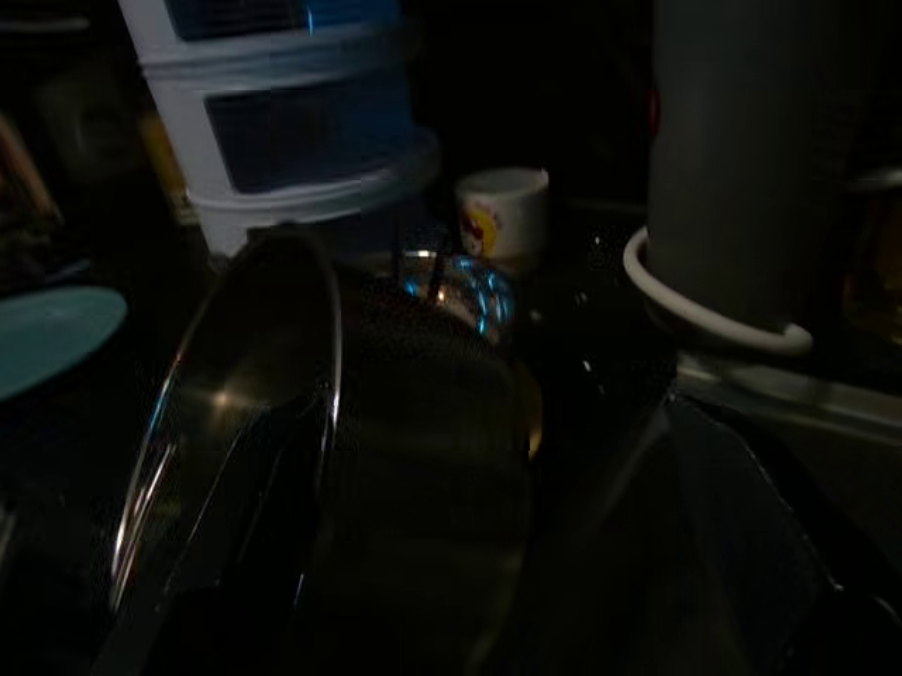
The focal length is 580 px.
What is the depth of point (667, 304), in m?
0.36
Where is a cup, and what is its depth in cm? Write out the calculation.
Position in the image: (502, 203)
Opposite edges: (460, 218), (546, 218)
Size in the image = 546 - 460 = 86 px
True size ~ 7.4 cm
Distance from the camera = focal length * true size / size in the image = 580 * 7.4 / 86 = 49.9 cm
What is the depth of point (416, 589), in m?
0.11
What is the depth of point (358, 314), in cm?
11.7
